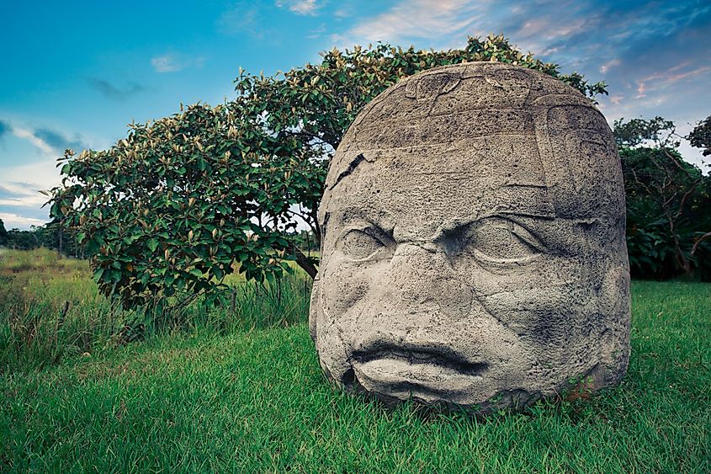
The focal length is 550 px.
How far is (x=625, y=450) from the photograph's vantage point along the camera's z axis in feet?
8.80

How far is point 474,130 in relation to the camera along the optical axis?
3.05m

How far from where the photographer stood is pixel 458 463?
255 centimetres

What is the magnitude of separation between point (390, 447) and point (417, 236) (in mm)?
1097

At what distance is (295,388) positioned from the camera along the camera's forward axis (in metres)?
3.63

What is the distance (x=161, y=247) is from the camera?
5.82 meters

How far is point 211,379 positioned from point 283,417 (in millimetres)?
921

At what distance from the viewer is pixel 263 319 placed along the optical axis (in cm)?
635

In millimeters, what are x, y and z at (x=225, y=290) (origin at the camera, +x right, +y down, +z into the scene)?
(-1417, 580, 6008)

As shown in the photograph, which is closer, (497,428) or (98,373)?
(497,428)

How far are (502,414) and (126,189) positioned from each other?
5043 mm

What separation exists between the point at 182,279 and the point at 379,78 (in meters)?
3.22

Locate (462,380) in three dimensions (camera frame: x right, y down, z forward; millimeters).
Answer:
(566, 761, 2908)

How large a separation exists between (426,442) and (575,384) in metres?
0.92

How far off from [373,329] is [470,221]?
796 mm

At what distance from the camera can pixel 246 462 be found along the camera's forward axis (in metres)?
2.69

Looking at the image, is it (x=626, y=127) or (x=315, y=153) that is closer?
(x=315, y=153)

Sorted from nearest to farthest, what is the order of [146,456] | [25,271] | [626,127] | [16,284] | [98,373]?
[146,456], [98,373], [16,284], [25,271], [626,127]

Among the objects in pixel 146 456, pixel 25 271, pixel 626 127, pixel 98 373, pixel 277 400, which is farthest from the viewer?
pixel 626 127

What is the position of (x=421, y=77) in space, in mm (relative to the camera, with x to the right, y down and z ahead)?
(401, -977, 3359)

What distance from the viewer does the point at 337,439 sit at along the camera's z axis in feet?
9.37

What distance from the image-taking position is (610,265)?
319 cm

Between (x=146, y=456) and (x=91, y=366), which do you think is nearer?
(x=146, y=456)
